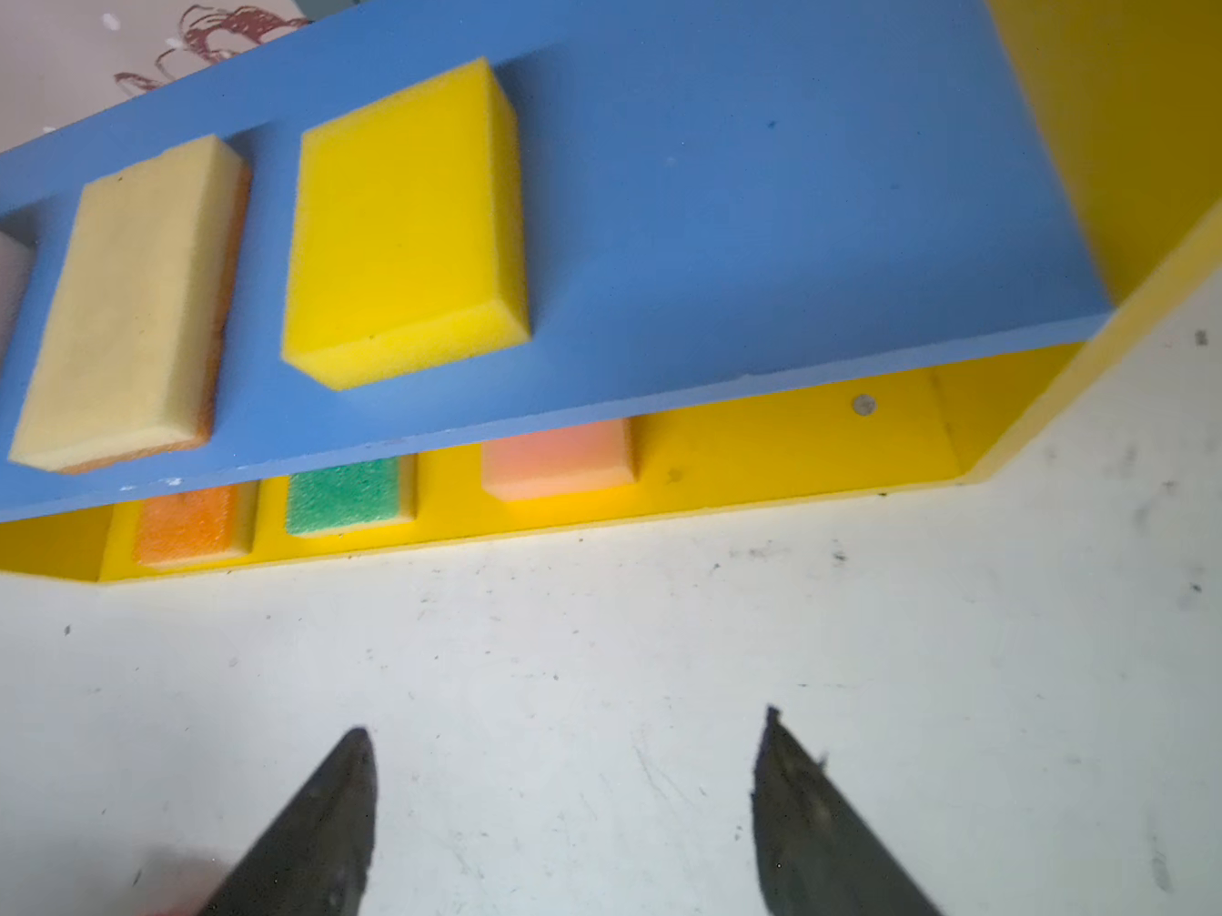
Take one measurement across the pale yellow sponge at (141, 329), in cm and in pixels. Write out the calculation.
Real size ≈ 12.0 cm
Opposite edges: (103, 465), (194, 141)
Size in the image = √((194 - 103)² + (465 - 141)²) = 337 px
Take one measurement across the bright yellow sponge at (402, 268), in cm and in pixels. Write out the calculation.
Real size ≈ 8.6 cm
Opposite edges: (392, 95), (408, 372)
Size in the image = √((408 - 392)² + (372 - 95)²) = 277 px
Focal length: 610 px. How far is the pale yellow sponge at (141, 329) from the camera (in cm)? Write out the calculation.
Depth = focal length · real size / size in the image = 610 · 12.0 / 337 = 21.7 cm
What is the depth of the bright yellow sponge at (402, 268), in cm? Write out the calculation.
Depth = focal length · real size / size in the image = 610 · 8.6 / 277 = 18.9 cm
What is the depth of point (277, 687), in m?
0.337
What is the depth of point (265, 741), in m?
0.329
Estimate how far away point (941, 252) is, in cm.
15.5
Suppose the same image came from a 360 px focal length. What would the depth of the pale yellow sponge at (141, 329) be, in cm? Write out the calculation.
Depth = focal length · real size / size in the image = 360 · 12.0 / 337 = 12.8 cm
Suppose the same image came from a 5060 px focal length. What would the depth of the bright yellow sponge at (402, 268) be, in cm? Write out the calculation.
Depth = focal length · real size / size in the image = 5060 · 8.6 / 277 = 157.1 cm
